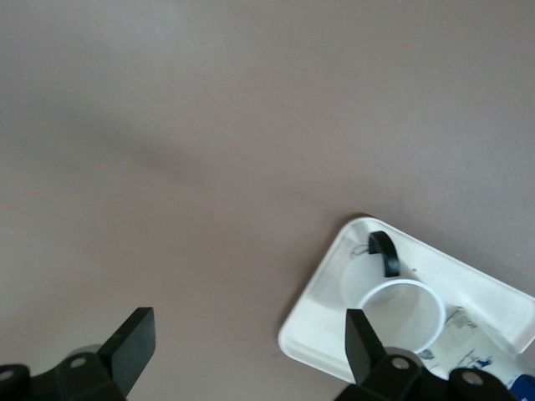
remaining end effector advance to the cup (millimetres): 227
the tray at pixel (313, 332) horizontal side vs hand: right
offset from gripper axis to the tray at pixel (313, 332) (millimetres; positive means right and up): [67, -132]
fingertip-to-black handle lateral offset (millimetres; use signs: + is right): 125
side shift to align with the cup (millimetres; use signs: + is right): 175
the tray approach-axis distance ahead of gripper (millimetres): 258
